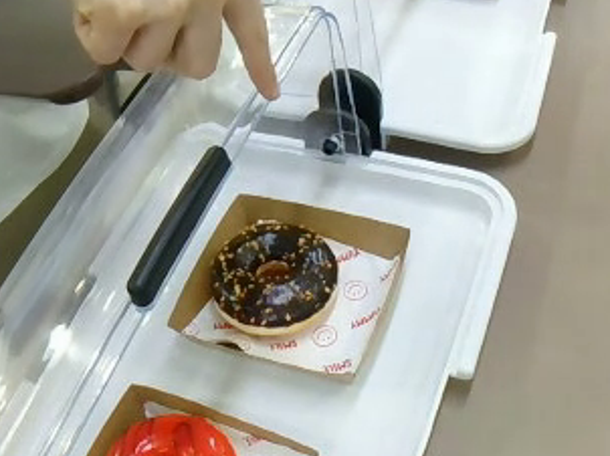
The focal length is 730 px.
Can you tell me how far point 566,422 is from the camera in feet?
1.506

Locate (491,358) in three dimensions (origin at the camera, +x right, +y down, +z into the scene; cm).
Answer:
(13.1, 8.9, 49.7)

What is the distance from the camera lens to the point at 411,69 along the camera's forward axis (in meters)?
0.693

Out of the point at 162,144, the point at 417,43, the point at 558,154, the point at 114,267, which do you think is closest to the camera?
the point at 114,267

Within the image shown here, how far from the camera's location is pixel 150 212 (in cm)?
35.9

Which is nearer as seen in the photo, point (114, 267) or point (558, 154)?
point (114, 267)

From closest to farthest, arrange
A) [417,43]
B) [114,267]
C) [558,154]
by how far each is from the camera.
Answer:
[114,267] → [558,154] → [417,43]

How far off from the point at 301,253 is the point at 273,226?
0.116ft

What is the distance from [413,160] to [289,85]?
0.515ft

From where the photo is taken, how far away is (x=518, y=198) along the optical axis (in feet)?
1.920

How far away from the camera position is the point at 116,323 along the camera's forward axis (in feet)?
1.059

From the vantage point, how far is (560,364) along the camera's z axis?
0.488 metres

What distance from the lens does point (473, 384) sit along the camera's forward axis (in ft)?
1.594

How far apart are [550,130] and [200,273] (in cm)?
33.5

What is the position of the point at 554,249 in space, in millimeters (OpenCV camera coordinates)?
(195, 13, 551)

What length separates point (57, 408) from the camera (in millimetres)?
304

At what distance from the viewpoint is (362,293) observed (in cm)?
53.4

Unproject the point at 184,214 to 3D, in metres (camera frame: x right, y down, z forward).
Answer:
(-0.057, -0.007, 0.344)

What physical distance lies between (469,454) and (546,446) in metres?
0.053

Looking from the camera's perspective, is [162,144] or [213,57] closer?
[213,57]

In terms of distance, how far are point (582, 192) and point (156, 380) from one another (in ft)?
1.227

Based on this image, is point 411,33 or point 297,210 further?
point 411,33

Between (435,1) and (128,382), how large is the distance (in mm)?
518
